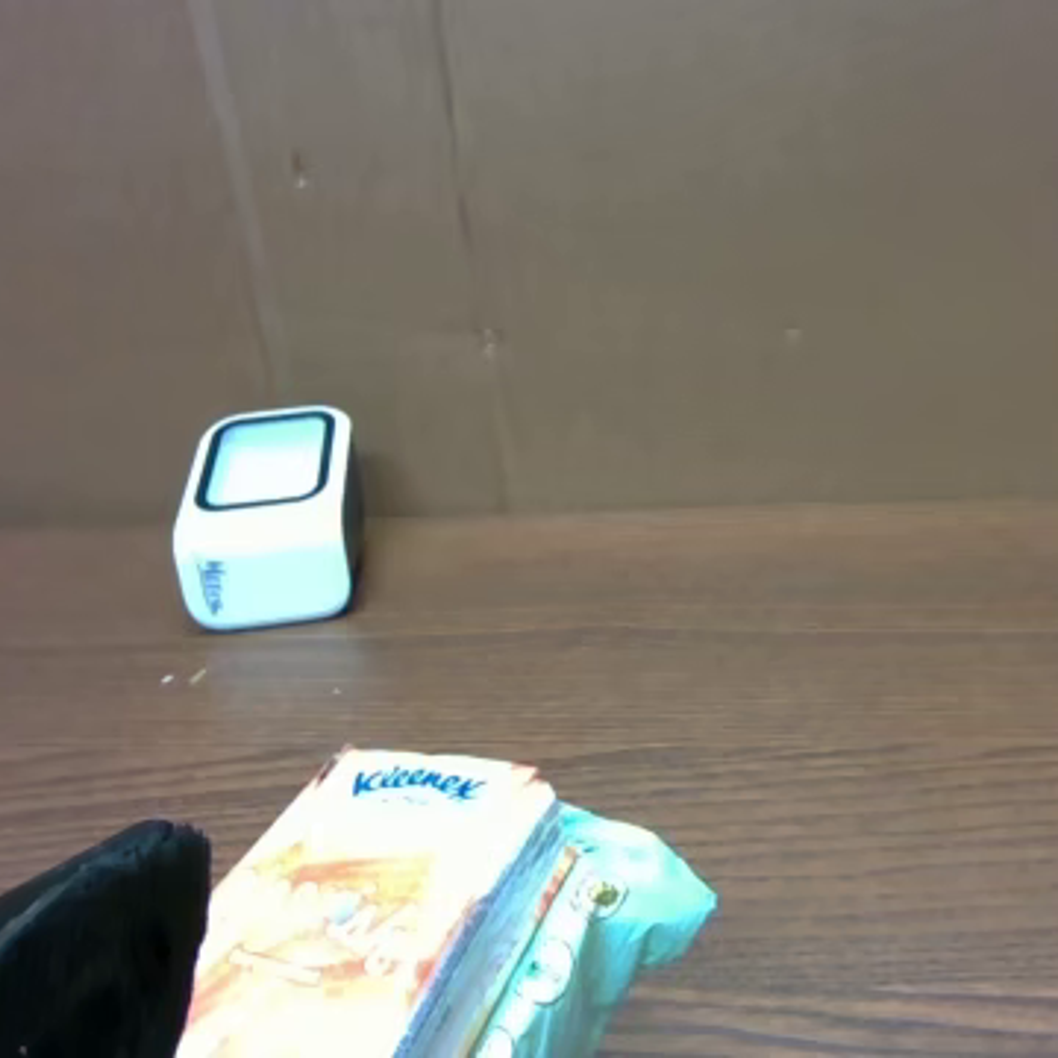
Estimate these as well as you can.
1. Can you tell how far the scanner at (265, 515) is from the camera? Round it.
around 0.51m
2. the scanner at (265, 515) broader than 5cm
yes
